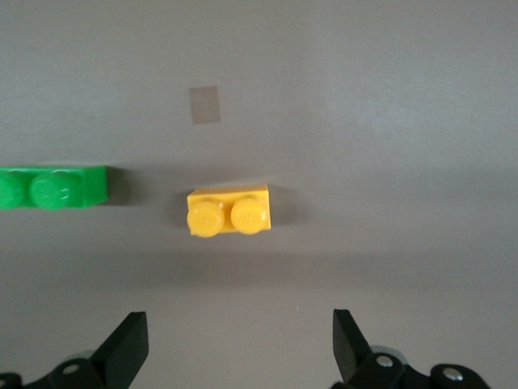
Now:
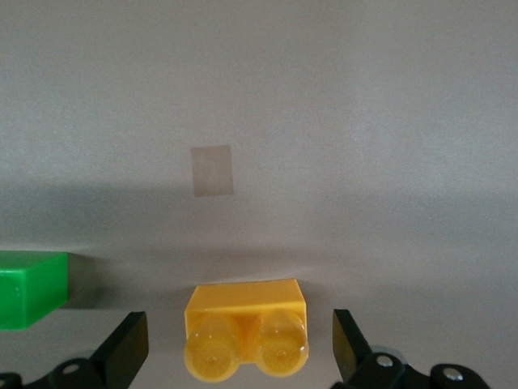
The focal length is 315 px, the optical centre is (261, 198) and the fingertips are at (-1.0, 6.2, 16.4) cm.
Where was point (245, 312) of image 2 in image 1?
[227, 199]
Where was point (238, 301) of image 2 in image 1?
[223, 193]
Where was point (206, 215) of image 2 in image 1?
[201, 138]
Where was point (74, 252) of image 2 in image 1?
[110, 165]
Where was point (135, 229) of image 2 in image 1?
[151, 148]
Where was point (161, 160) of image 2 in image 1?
[167, 97]
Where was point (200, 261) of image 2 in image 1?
[198, 170]
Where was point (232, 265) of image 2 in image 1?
[221, 173]
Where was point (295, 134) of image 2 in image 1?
[265, 76]
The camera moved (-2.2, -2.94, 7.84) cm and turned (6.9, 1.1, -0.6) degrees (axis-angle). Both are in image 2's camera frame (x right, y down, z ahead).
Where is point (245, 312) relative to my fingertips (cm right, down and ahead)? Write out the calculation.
In image 1: (227, 199)
Lens distortion: small
With the camera's turn undone = (227, 199) rotated by (-6.9, -1.1, 0.6) degrees = (220, 237)
Disparity in y = 237 − 312 = -75 px
Pixels from centre = 237 − 198 = 39 px
Depth = (focal length × move down − pixels from centre × move ahead) ÷ disparity = (315 × (-2.94) − 39 × 7.84) ÷ (-75) = (-926.1 − 305.76) ÷ (-75) = -1231.86 ÷ (-75) = 16.4 cm
Right of the camera = (x − centre x) × depth ÷ focal length = (245 − 261) × 16.4 ÷ 315 = -0.8 cm
Down from the camera = (y − centre y) × depth ÷ focal length = (312 − 198) × 16.4 ÷ 315 = 5.9 cm
Offset = (right, down, depth) − fingertips = (-0.8, 5.9, 16.4) − (-1.0, 6.2, 16.4) = (0.2, -0.3, 0.0) cm
If I closed now, would that point be between the fingertips? yes
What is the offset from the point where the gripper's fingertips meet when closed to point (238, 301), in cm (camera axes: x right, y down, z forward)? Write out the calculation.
In image 1: (223, 193)
Lens distortion: small
With the camera's turn undone = (223, 193) rotated by (-6.9, -1.1, 0.6) degrees = (216, 231)
Disparity in y = 231 − 301 = -70 px
Pixels from centre = 231 − 198 = 33 px
Depth = (focal length × move down − pixels from centre × move ahead) ÷ disparity = (315 × (-2.94) − 33 × 7.84) ÷ (-70) = (-926.1 − 258.72) ÷ (-70) = -1184.82 ÷ (-70) = 16.9 cm
Right of the camera = (x − centre x) × depth ÷ focal length = (238 − 261) × 16.9 ÷ 315 = -1.2 cm
Down from the camera = (y − centre y) × depth ÷ focal length = (301 − 198) × 16.9 ÷ 315 = 5.5 cm
Offset = (right, down, depth) − fingertips = (-1.2, 5.5, 16.9) − (-1.0, 6.2, 16.4) = (-0.2, -0.7, 0.5) cm
If I closed now, would that point be between the fingertips? maybe
